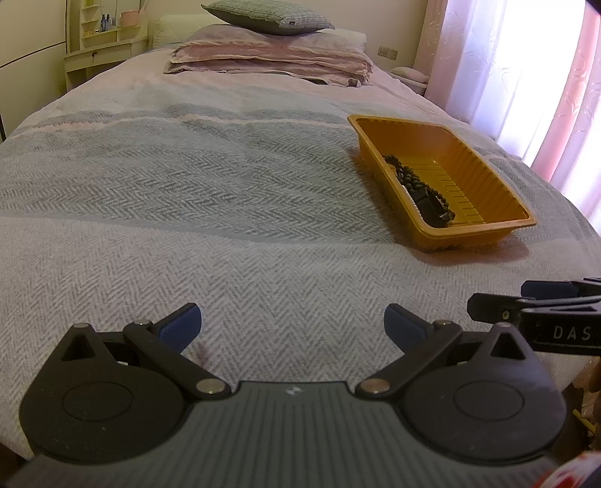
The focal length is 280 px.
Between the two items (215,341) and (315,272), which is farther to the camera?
(315,272)

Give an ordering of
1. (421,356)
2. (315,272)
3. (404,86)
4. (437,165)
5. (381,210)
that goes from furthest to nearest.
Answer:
1. (404,86)
2. (437,165)
3. (381,210)
4. (315,272)
5. (421,356)

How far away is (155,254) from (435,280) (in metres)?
0.24

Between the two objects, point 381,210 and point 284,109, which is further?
point 284,109

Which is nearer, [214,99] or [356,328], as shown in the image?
[356,328]

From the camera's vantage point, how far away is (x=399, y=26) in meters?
1.65

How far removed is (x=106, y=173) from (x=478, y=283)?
0.44 m

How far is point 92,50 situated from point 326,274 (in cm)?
214.0

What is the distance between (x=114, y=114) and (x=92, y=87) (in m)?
0.39

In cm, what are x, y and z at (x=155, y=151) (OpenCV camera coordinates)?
(-19.4, -12.3, 35.0)

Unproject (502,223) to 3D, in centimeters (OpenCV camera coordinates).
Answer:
(24.5, -1.8, 25.9)

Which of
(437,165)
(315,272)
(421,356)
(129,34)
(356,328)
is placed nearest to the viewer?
(421,356)

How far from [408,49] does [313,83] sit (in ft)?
5.36

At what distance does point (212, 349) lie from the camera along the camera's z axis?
16.3 cm

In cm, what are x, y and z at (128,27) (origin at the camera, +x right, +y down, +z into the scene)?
(-118.0, -151.4, 131.0)

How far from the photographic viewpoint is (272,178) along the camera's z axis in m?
0.36

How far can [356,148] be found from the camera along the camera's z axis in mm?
452

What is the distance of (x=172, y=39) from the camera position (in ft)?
4.57

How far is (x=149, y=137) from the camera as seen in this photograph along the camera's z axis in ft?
1.27

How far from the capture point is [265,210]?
0.31m

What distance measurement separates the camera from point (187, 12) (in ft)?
4.56

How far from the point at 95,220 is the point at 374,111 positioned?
67.7 centimetres

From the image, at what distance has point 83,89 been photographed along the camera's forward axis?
645 millimetres
